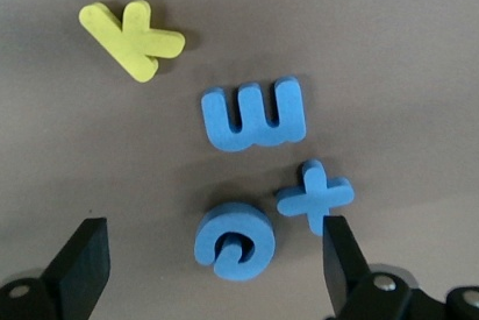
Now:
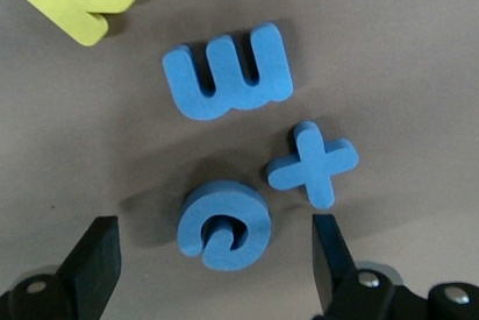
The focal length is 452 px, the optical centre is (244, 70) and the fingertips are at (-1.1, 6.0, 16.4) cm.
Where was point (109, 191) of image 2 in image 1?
[140, 202]
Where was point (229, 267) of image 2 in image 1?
[236, 277]
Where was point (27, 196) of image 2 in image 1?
[70, 199]
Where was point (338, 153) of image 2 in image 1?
[338, 189]
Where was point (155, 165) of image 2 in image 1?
[182, 184]
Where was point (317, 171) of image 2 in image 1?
[319, 203]
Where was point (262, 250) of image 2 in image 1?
[265, 265]
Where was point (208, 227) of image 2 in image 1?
[221, 241]
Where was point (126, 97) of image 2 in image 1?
[165, 125]
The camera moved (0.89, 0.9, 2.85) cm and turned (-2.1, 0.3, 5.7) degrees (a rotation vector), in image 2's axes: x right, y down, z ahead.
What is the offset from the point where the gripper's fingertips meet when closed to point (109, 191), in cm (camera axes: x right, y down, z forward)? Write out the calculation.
Match in image 1: (140, 202)
Lens distortion: small
Without the rotation = (140, 202) rotated by (2.1, -0.3, -5.7) degrees = (151, 194)
Parallax in x = 151 − 109 = 42 px
Pixels from centre = 151 − 244 = -93 px
Depth = (focal length × move right − pixels from centre × move ahead) / parallax = (452 × 0.89 − (-93) × 2.85) / 42 = (402.28 − (-265.05)) / 42 = 667.33 / 42 = 15.9 cm
Right of the camera = (x − centre x) × depth / focal length = (109 − 244) × 15.9 / 452 = -4.7 cm
Down from the camera = (y − centre y) × depth / focal length = (191 − 70) × 15.9 / 452 = 4.3 cm
Offset = (right, down, depth) − fingertips = (-4.7, 4.3, 15.9) − (-1.1, 6.0, 16.4) = (-3.6, -1.7, -0.5) cm
Between the fingers? maybe
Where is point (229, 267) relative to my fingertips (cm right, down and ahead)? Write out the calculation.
Match in image 1: (236, 277)
Lens distortion: small
Without the rotation = (236, 277) rotated by (2.1, -0.3, -5.7) degrees = (253, 257)
Parallax in x = 253 − 229 = 24 px
Pixels from centre = 253 − 244 = 9 px
Depth = (focal length × move right − pixels from centre × move ahead) / parallax = (452 × 0.89 − 9 × 2.85) / 24 = (402.28 − 25.65) / 24 = 376.63 / 24 = 15.7 cm
Right of the camera = (x − centre x) × depth / focal length = (229 − 244) × 15.7 / 452 = -0.5 cm
Down from the camera = (y − centre y) × depth / focal length = (267 − 70) × 15.7 / 452 = 6.8 cm
Offset = (right, down, depth) − fingertips = (-0.5, 6.8, 15.7) − (-1.1, 6.0, 16.4) = (0.6, 0.8, -0.7) cm
Between the fingers? yes
